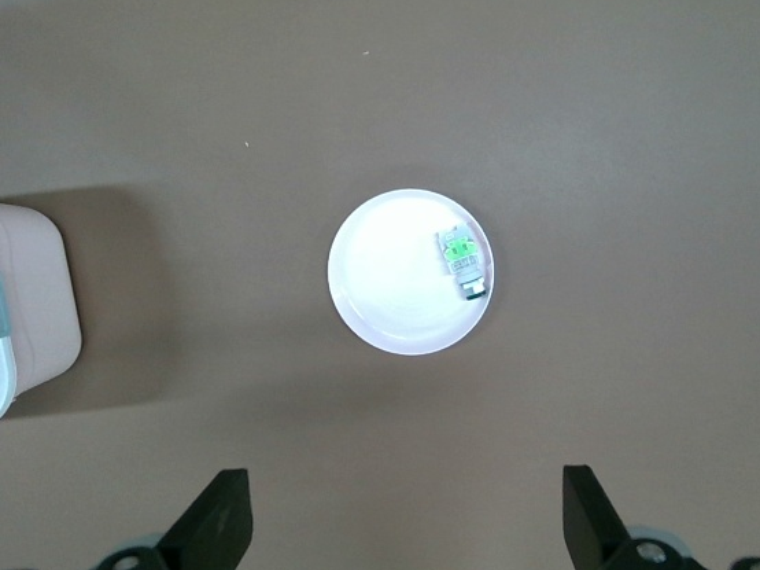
**Question:** Could you tell me whether the pink plate at [391, 283] would fit into a gap 3 in wide? Format: JSON
**Answer:** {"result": false}

**Question:** Any idea how far the white lidded box at [34, 297] is from the pink plate at [391, 283] in inches? Format: JSON
**Answer:** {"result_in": 14.3}

**Question:** Estimate how far from the lens the pink plate at [391, 283] is. Give it in inches. Format: JSON
**Answer:** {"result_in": 23.7}

